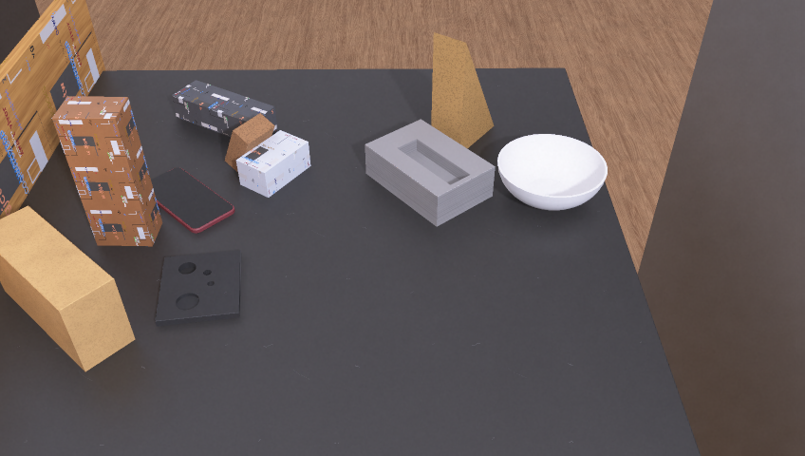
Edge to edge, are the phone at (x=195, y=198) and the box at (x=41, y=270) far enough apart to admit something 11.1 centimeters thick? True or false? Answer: True.
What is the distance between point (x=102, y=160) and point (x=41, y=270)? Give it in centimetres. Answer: 16.2
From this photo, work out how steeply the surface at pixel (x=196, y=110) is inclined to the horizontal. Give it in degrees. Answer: 90
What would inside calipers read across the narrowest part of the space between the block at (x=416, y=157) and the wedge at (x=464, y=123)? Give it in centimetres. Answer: 2.1
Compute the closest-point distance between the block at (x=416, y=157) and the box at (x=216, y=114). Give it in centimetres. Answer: 19.2
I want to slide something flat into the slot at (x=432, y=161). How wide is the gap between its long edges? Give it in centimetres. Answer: 3.8
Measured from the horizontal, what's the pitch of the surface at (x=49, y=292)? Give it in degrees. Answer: 1
